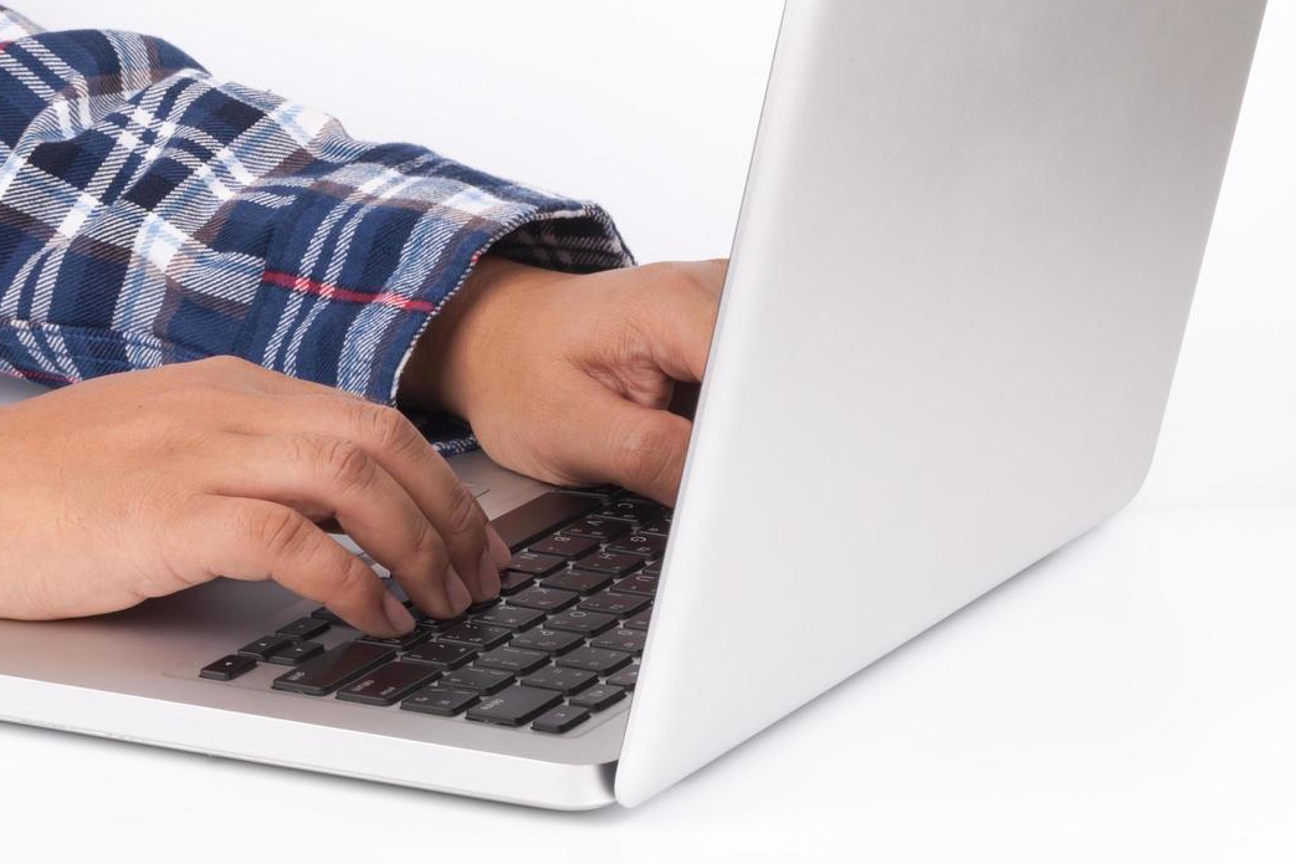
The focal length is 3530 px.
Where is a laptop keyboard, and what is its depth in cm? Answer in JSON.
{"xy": [507, 635], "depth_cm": 99.6}
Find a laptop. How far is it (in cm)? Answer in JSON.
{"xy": [831, 359], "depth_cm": 89.0}
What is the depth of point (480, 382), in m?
1.203
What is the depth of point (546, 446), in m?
1.168
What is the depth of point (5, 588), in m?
1.024
